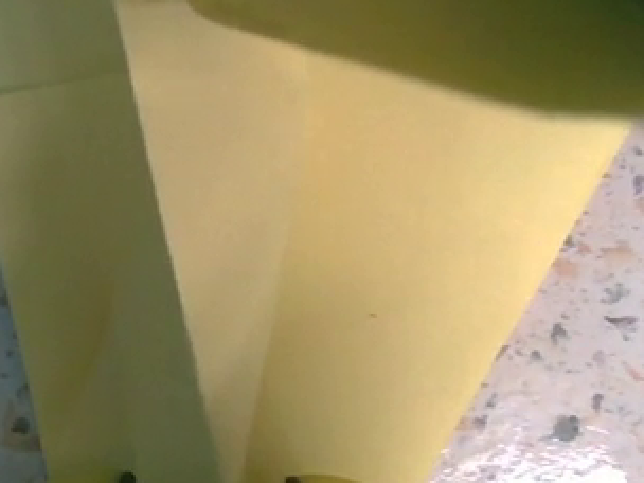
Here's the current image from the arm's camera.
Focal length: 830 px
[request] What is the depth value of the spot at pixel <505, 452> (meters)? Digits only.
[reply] 0.109
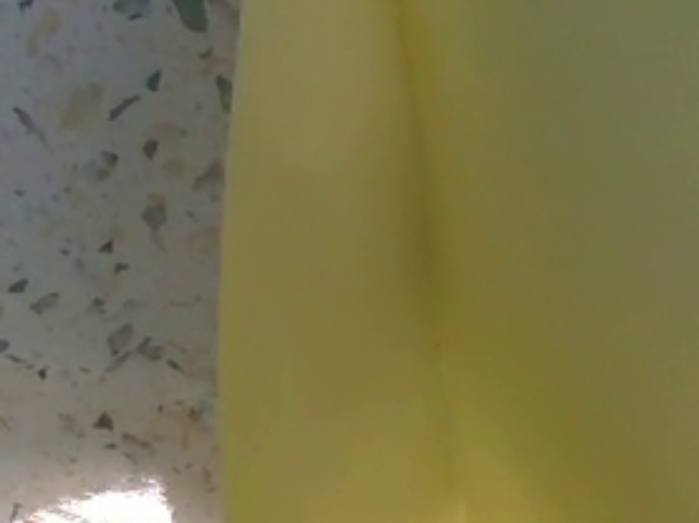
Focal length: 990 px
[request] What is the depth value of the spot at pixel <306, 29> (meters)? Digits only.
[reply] 0.106
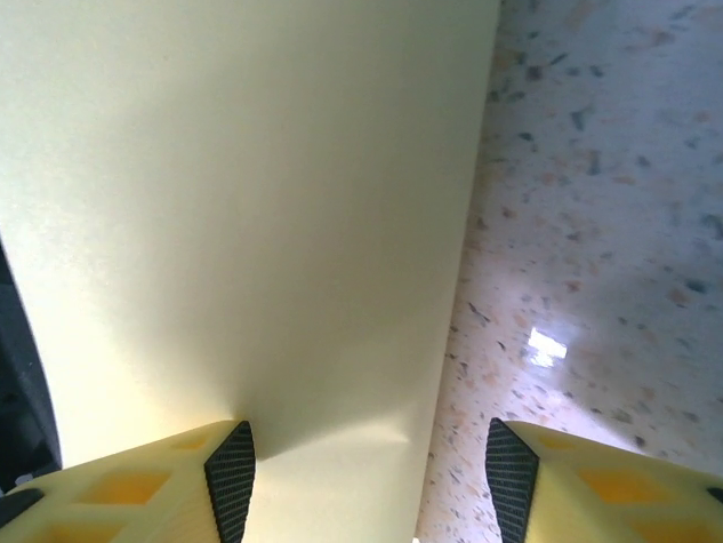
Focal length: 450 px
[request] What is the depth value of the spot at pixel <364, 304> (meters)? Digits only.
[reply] 0.096
